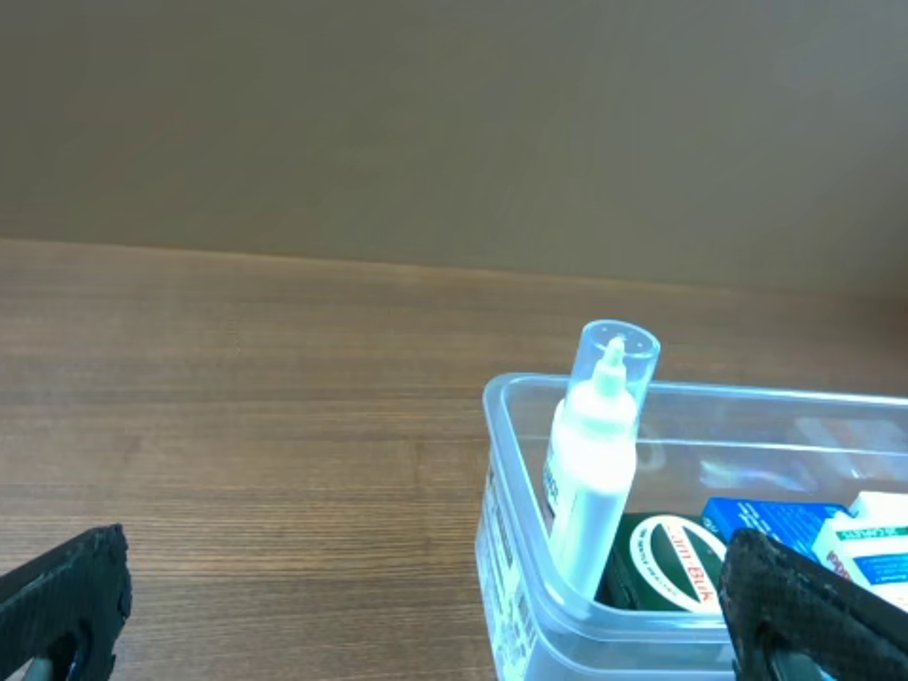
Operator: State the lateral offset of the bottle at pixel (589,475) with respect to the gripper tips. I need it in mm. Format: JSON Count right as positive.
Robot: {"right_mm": 61}
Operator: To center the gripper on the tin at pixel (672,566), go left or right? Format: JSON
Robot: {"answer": "right"}
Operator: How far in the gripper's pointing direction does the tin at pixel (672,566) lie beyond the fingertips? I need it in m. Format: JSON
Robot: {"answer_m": 0.138}
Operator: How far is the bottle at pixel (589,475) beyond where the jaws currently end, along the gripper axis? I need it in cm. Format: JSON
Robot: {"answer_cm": 11.5}
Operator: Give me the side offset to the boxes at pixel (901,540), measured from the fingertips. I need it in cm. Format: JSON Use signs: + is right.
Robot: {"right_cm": 21.0}
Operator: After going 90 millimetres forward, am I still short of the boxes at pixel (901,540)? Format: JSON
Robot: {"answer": true}
